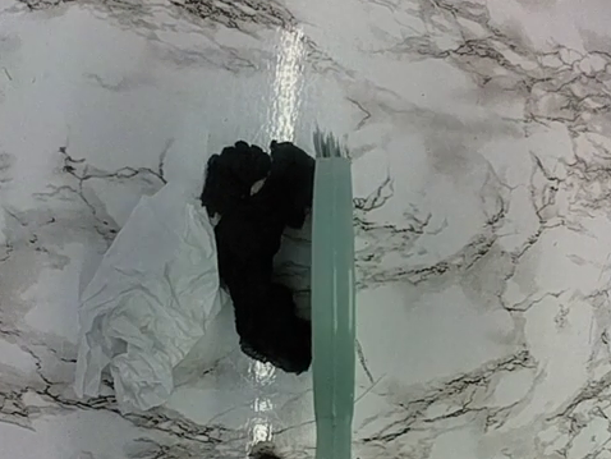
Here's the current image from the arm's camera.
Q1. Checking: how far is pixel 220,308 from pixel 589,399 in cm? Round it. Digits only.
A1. 29

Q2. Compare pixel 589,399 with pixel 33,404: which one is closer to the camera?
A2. pixel 33,404

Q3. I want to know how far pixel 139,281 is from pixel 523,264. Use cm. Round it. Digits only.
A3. 22

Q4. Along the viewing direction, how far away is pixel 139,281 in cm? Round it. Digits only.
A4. 19

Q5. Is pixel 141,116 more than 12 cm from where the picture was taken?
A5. Yes

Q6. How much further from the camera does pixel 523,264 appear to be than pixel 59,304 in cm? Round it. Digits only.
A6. 6

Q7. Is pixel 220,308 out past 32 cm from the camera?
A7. No

